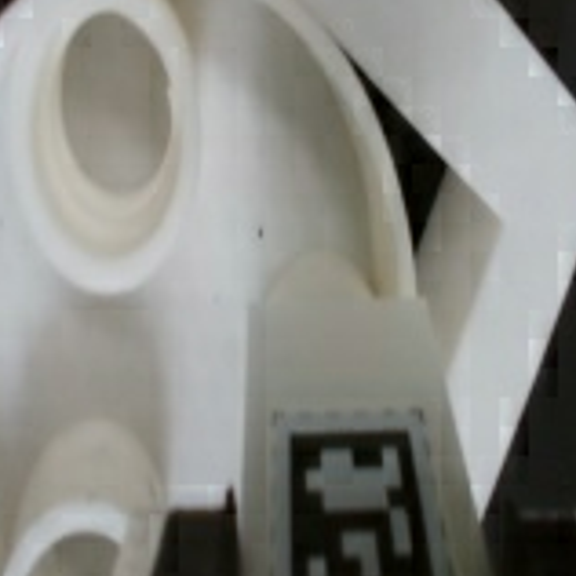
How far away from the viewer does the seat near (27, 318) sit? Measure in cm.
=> 13.5 cm.
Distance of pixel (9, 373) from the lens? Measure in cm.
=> 13.6 cm.
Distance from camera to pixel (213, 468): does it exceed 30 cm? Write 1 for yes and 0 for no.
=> 0
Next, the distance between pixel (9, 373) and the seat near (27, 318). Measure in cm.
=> 0.8 cm.
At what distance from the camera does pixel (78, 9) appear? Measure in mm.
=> 107 mm.
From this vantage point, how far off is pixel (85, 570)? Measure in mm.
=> 148 mm.
